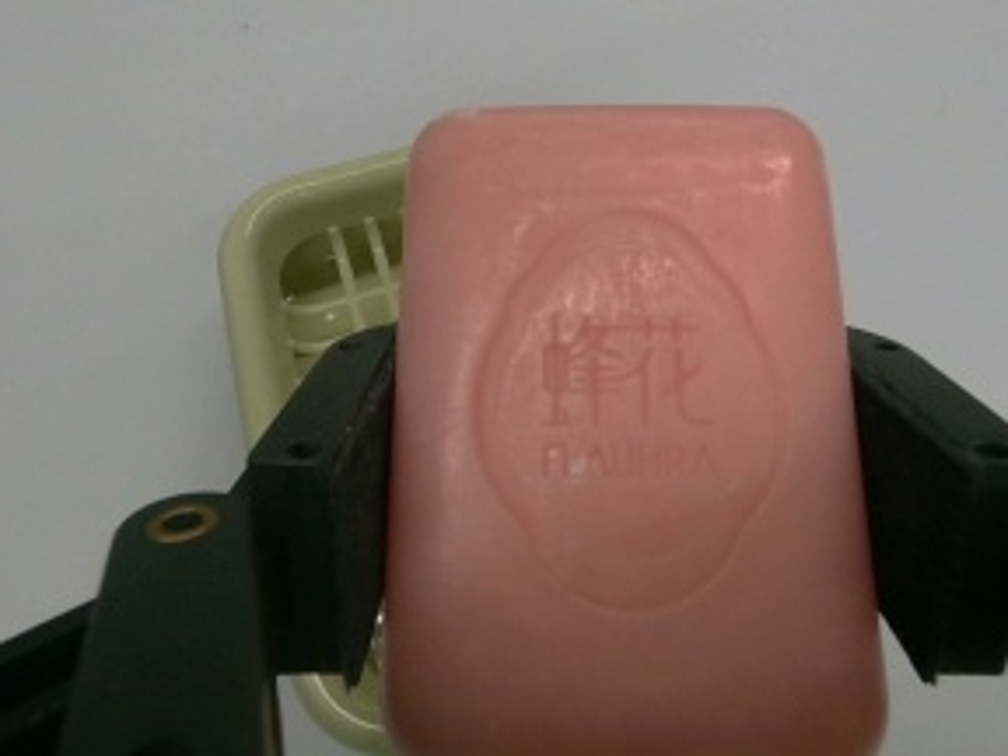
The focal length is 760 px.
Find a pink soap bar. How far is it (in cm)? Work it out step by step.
Position in the image: (628, 589)
Edge pixels: (397, 432), (852, 432)
Size in the image = 852 - 397 = 455 px
True size ~ 4.9 cm
Depth = focal length * true size / size in the image = 760 * 4.9 / 455 = 8.2 cm
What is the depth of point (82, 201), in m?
0.210
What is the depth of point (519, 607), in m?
0.075
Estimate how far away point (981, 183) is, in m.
0.211
